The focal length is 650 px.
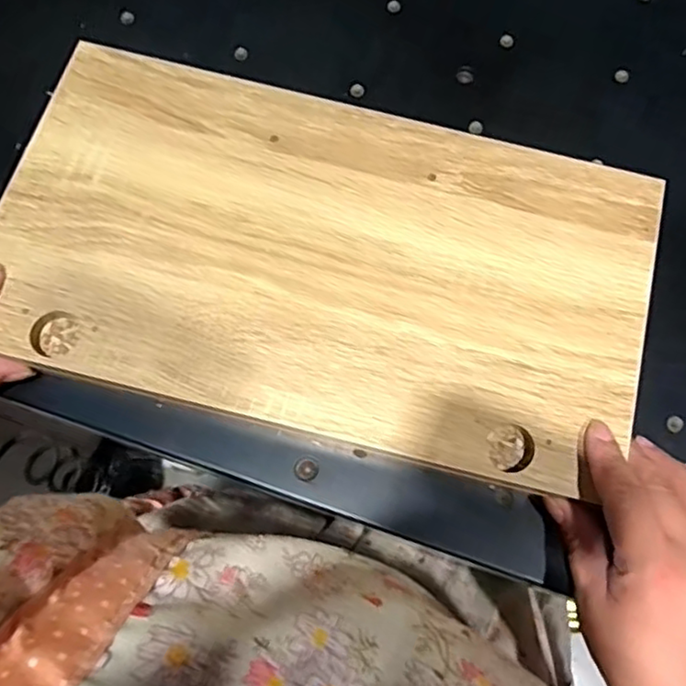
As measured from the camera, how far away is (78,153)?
0.392 m

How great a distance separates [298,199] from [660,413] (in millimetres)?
242

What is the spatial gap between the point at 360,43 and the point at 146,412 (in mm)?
282

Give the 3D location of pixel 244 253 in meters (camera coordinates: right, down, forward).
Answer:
(-0.052, -0.050, 0.369)

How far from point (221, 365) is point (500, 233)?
0.170 meters

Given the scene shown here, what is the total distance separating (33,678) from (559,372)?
26.5 cm

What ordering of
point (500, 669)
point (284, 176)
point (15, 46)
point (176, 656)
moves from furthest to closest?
point (15, 46) > point (284, 176) > point (500, 669) > point (176, 656)

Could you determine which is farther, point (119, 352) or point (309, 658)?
point (119, 352)

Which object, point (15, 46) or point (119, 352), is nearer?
point (119, 352)

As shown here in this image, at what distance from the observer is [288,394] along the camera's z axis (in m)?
0.343

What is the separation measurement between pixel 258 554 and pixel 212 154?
24.7cm

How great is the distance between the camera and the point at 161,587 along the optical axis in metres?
0.208

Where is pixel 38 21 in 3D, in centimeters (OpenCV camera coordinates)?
(-20.2, -21.6, 46.2)

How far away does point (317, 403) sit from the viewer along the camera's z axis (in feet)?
1.115

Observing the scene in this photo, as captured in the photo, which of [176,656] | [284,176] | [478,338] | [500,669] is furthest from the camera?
[284,176]

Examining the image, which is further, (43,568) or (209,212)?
(209,212)

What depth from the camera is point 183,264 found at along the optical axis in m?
0.369

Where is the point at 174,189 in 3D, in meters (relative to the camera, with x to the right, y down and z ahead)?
(-0.094, -0.087, 0.383)

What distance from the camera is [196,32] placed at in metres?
0.464

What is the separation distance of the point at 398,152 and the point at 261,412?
17.1 cm

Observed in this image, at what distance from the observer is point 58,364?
358mm

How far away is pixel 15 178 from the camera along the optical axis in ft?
1.277

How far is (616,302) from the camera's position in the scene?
350 mm
